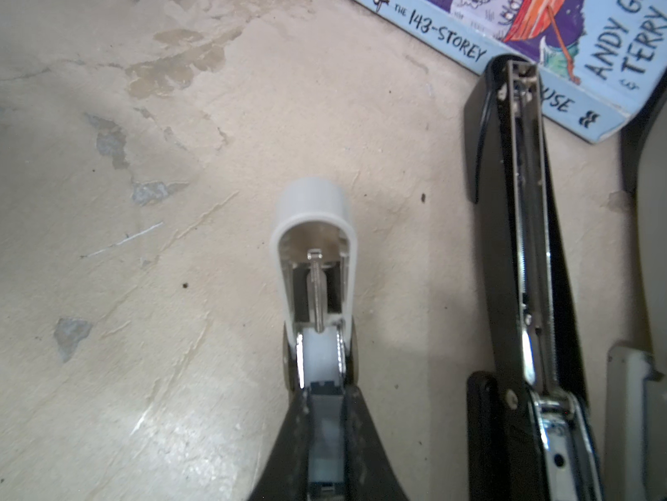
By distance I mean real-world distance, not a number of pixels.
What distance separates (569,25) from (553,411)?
0.566ft

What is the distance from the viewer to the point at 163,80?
159 mm

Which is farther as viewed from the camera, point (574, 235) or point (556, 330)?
point (574, 235)

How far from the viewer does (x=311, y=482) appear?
7.7cm

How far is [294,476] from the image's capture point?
0.06 meters

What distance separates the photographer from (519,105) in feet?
0.41

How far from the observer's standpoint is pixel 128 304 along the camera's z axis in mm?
127

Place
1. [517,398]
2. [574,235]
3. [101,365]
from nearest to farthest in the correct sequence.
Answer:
[517,398] < [101,365] < [574,235]

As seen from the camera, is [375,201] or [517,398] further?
[375,201]

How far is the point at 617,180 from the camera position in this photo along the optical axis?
0.491 ft

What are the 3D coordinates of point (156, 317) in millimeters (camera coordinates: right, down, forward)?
(-81, 28, 126)

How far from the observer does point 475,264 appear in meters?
0.14

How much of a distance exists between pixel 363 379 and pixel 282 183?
0.10 metres

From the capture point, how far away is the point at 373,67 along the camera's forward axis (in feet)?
0.54

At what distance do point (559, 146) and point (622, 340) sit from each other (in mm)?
94

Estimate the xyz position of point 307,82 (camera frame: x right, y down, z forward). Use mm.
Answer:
(-15, -90, 161)

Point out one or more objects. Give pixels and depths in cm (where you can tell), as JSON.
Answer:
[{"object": "black stapler", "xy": [494, 173], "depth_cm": 12.6}, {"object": "small white stapler", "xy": [315, 203]}]
